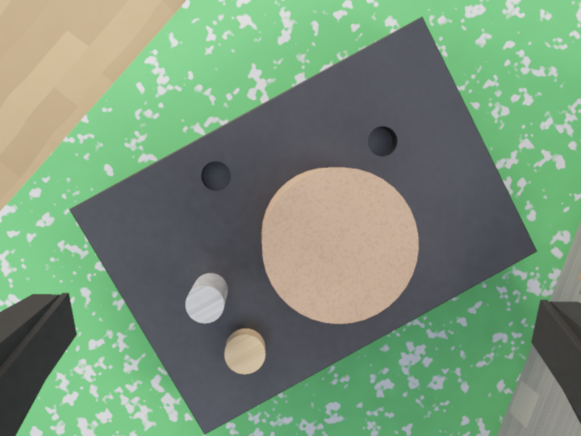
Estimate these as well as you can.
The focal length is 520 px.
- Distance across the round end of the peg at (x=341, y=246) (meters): 0.05 metres
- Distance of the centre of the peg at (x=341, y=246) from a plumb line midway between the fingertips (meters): 0.02 metres
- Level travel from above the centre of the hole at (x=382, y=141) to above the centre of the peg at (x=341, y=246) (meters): 0.04 metres
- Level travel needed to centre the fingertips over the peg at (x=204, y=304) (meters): 0.03 metres
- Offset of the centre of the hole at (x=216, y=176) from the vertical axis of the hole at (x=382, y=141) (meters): 0.06 metres
